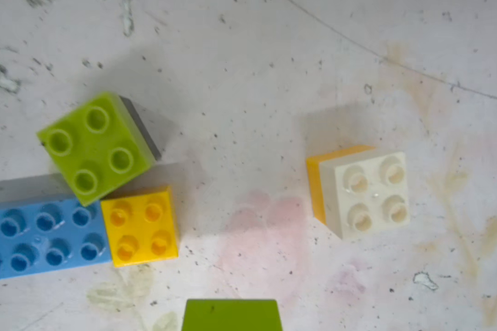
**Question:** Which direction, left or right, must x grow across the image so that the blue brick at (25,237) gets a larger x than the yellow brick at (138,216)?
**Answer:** left

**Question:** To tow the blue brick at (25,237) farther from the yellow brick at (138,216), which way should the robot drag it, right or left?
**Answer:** left

